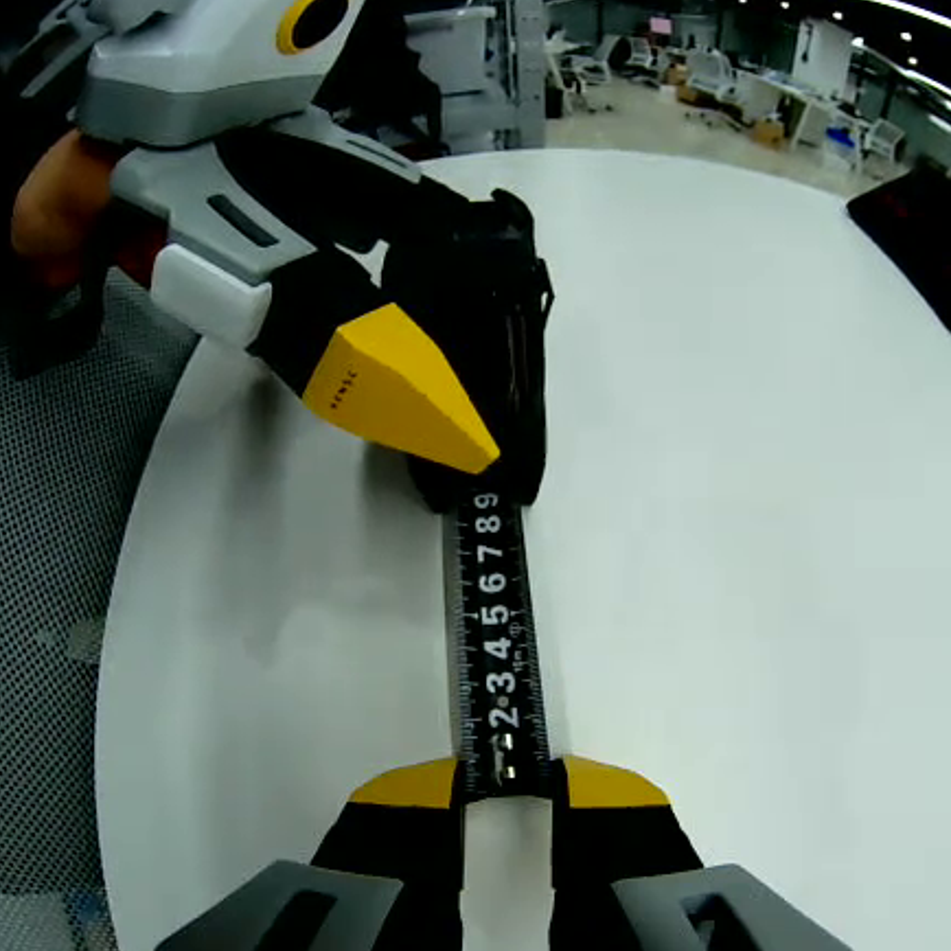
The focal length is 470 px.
The tape measure — depth? Measure in inches. Digits only. 4.9
Hey, how wide's the tape measure? Measure in inches. Digits only. 0.9
